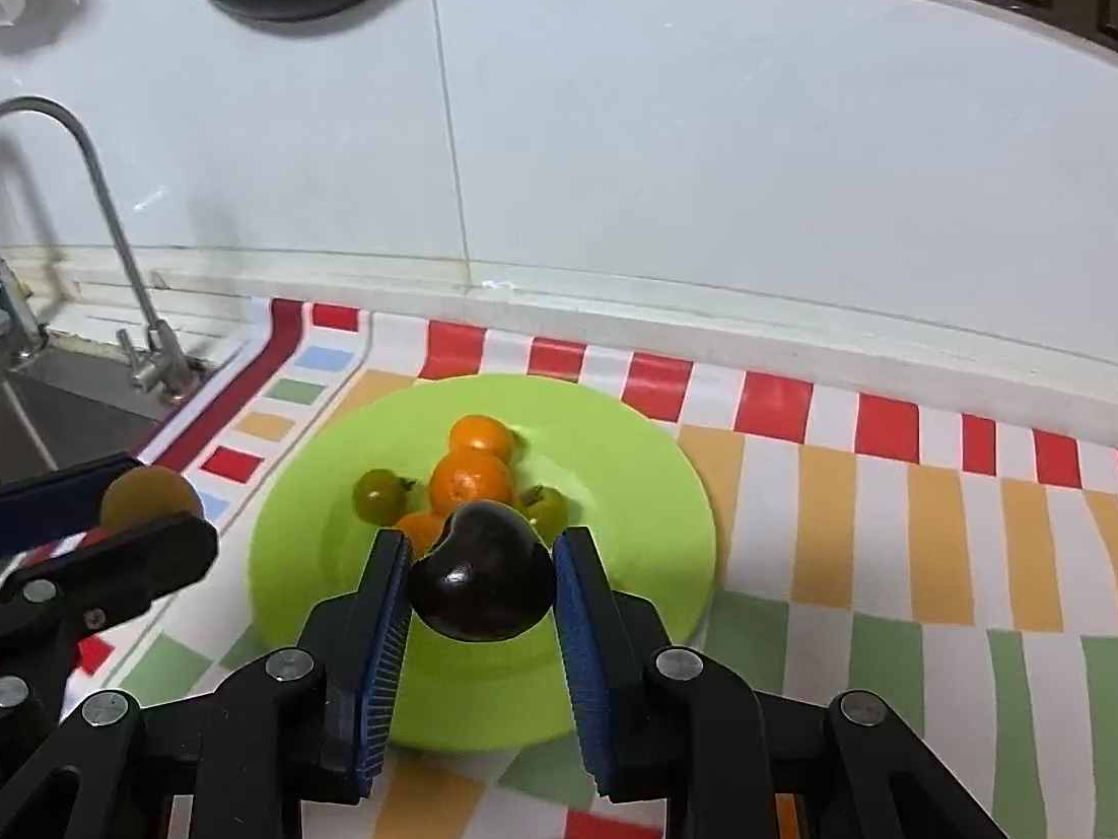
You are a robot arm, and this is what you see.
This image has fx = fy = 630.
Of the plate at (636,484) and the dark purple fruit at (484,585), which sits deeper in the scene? The plate
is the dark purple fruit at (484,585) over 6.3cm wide No
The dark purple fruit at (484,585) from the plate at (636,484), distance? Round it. ~0.20m
